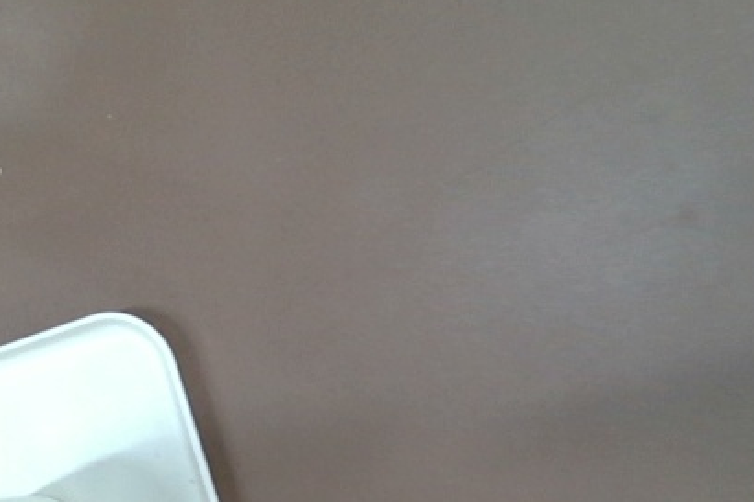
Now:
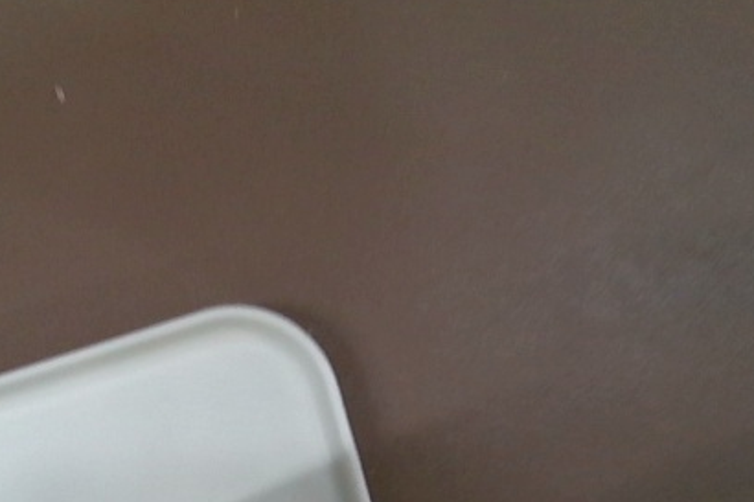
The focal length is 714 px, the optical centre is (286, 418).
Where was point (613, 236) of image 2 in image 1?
[346, 265]
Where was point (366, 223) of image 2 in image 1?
[194, 257]
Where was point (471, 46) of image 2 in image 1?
[257, 141]
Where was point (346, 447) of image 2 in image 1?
[181, 401]
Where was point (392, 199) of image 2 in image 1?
[210, 241]
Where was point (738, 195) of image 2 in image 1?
[422, 239]
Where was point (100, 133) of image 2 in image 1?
[24, 197]
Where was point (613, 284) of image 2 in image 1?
[346, 295]
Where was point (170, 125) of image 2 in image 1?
[69, 193]
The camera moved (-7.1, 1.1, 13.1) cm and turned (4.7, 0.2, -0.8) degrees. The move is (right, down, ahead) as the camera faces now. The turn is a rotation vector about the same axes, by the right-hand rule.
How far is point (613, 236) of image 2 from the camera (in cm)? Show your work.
Same point in image 1: (346, 265)
Lens distortion: small
With the camera's turn undone = (346, 265) rotated by (-4.7, -0.2, 0.8) degrees = (344, 326)
Disparity in x = 344 - 613 = -269 px
Pixels from centre = 344 - 286 = 58 px
Depth = (focal length * move right - pixels from centre * move ahead) / disparity = (714 * (-7.1) - 58 * 13.1) / (-269) = (-5069.4 - 759.8) / (-269) = -5829.2 / (-269) = 21.7 cm
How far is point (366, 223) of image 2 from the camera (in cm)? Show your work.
Same point in image 1: (194, 257)
Lens distortion: small
With the camera's turn undone = (194, 257) rotated by (-4.7, -0.2, 0.8) degrees = (195, 316)
Disparity in x = 195 - 366 = -171 px
Pixels from centre = 195 - 286 = -91 px
Depth = (focal length * move right - pixels from centre * move ahead) / disparity = (714 * (-7.1) - (-91) * 13.1) / (-171) = (-5069.4 - (-1192.1)) / (-171) = -3877.3 / (-171) = 22.7 cm
